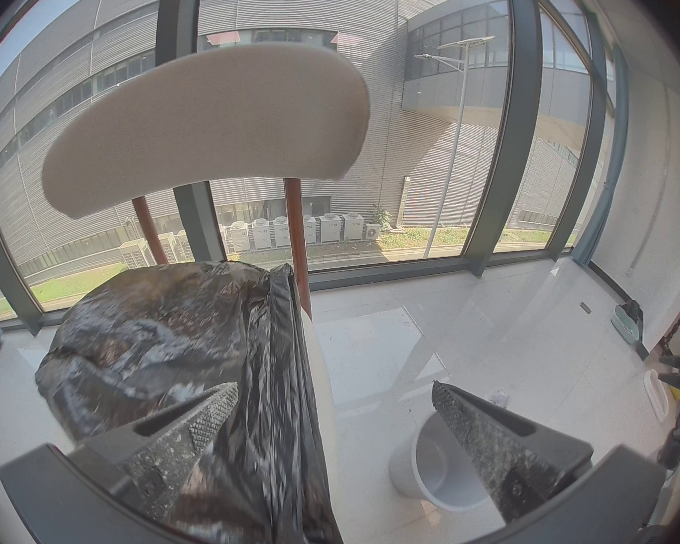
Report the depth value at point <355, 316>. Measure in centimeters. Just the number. 88.7
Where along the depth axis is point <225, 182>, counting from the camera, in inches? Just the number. 27.1
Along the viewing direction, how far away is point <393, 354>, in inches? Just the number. 29.1
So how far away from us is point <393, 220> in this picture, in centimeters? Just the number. 100.6
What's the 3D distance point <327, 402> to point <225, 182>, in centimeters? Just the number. 80.0
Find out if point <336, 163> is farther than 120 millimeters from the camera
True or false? True
